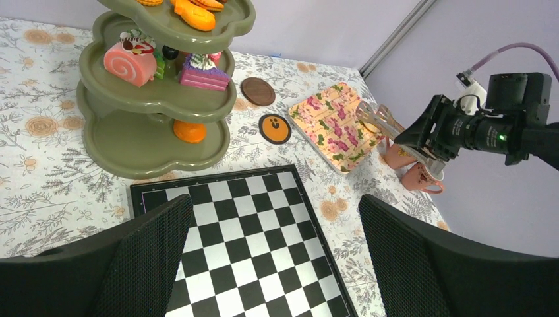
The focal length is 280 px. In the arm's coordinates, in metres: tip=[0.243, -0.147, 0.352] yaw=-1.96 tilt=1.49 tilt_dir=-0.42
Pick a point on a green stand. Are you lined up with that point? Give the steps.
Green stand: pixel (132, 144)
Going straight down, the gripper lands at: (175, 296)
Gap right in the image ≈ -0.120 m
Gap up in the image ≈ 0.226 m
Image right, in the arm's axes = (cos(yaw), sin(yaw)) = (cos(-1.96), sin(-1.96)) = (-0.379, -0.925)
Image up, in the arm's axes = (-sin(yaw), cos(yaw)) = (0.925, -0.379)
Move = gap right * image right + gap up * image up = -0.120 * (-0.379, -0.925) + 0.226 * (0.925, -0.379) = (0.255, 0.025) m
New position = tip + move = (0.243, -0.147) + (0.255, 0.025) = (0.498, -0.122) m
Length of the move = sqrt(0.255^2 + 0.025^2) = 0.256 m
Lined up (within 0.02 m)? 0.256 >= 0.02, so no
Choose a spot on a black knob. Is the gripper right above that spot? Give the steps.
Black knob: pixel (169, 57)
Going straight down, the gripper lands at: (175, 296)
Gap right in the image ≈ -0.095 m
Gap up in the image ≈ 0.298 m
Image right, in the arm's axes = (cos(yaw), sin(yaw)) = (cos(-1.96), sin(-1.96)) = (-0.379, -0.925)
Image up, in the arm's axes = (-sin(yaw), cos(yaw)) = (0.925, -0.379)
Move = gap right * image right + gap up * image up = -0.095 * (-0.379, -0.925) + 0.298 * (0.925, -0.379) = (0.312, -0.025) m
New position = tip + move = (0.243, -0.147) + (0.312, -0.025) = (0.555, -0.172) m
Length of the move = sqrt(0.312^2 + (-0.025)^2) = 0.313 m
Lined up (within 0.02 m)? 0.313 >= 0.02, so no
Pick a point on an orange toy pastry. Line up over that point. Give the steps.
Orange toy pastry: pixel (189, 131)
Going straight down, the gripper lands at: (175, 296)
Gap right in the image ≈ -0.037 m, ignoring height (the point only appears right of the landing spot because of the viewpoint)
Gap up in the image ≈ 0.270 m
Image right, in the arm's axes = (cos(yaw), sin(yaw)) = (cos(-1.96), sin(-1.96)) = (-0.379, -0.925)
Image up, in the arm's axes = (-sin(yaw), cos(yaw)) = (0.925, -0.379)
Move = gap right * image right + gap up * image up = -0.037 * (-0.379, -0.925) + 0.270 * (0.925, -0.379) = (0.264, -0.068) m
New position = tip + move = (0.243, -0.147) + (0.264, -0.068) = (0.507, -0.215) m
Length of the move = sqrt(0.264^2 + (-0.068)^2) = 0.273 m
Lined up to begin with (within 0.02 m)? 0.273 >= 0.02, so no
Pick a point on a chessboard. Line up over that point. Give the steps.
Chessboard: pixel (259, 270)
Going straight down, the gripper lands at: (175, 296)
Gap right in the image ≈ 0.118 m
Gap up in the image ≈ 0.045 m
Image right, in the arm's axes = (cos(yaw), sin(yaw)) = (cos(-1.96), sin(-1.96)) = (-0.379, -0.925)
Image up, in the arm's axes = (-sin(yaw), cos(yaw)) = (0.925, -0.379)
Move = gap right * image right + gap up * image up = 0.118 * (-0.379, -0.925) + 0.045 * (0.925, -0.379) = (-0.003, -0.126) m
New position = tip + move = (0.243, -0.147) + (-0.003, -0.126) = (0.240, -0.273) m
Length of the move = sqrt((-0.003)^2 + (-0.126)^2) = 0.126 m
Lined up to begin with (within 0.02 m)? 0.126 >= 0.02, so no
